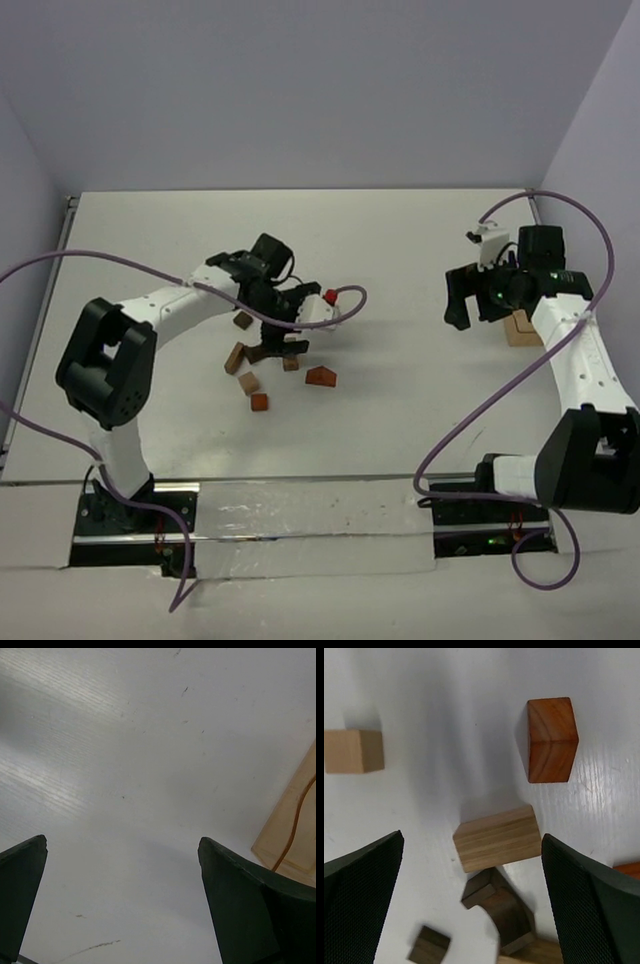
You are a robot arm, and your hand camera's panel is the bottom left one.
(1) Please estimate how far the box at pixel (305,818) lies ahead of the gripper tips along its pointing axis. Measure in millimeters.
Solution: about 85 millimeters
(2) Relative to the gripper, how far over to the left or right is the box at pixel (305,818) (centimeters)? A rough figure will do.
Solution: right: 18 centimeters
